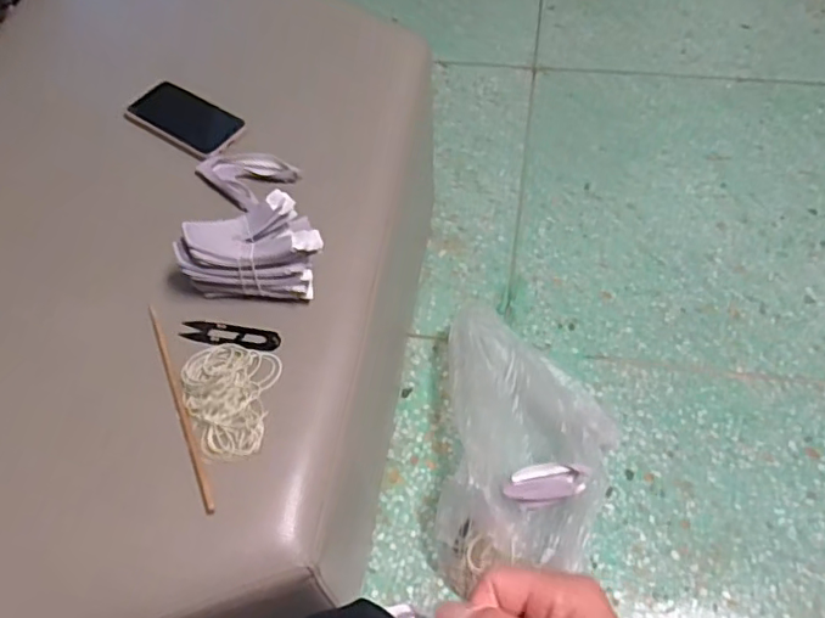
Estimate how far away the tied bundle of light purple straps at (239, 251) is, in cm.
67.7
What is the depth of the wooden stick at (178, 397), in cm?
62.6
